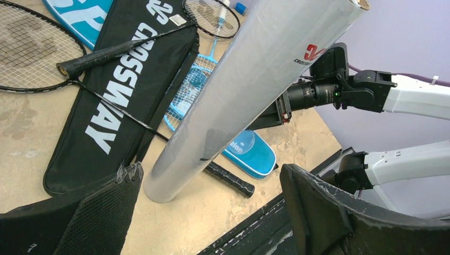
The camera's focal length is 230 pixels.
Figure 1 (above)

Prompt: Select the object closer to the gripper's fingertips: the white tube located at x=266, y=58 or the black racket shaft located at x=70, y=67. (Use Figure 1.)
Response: The white tube.

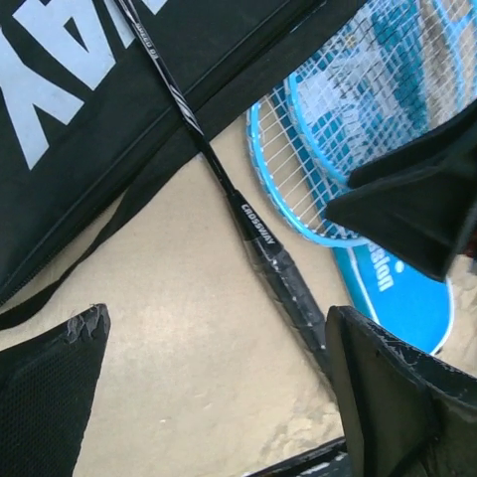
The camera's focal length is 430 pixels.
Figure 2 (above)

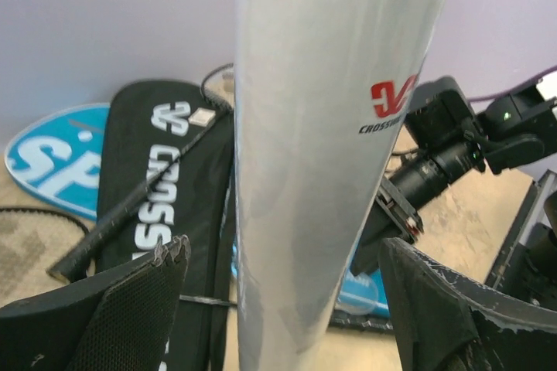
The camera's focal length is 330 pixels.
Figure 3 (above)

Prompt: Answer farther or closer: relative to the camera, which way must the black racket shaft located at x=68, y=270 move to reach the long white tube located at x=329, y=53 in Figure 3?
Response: Closer.

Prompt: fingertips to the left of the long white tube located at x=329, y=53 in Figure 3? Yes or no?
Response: Yes.

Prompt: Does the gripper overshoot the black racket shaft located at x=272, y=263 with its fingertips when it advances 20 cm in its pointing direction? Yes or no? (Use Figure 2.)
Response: Yes.

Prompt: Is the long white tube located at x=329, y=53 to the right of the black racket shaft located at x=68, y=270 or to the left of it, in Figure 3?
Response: Right.

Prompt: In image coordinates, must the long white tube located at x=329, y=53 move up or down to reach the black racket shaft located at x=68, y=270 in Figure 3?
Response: Down.

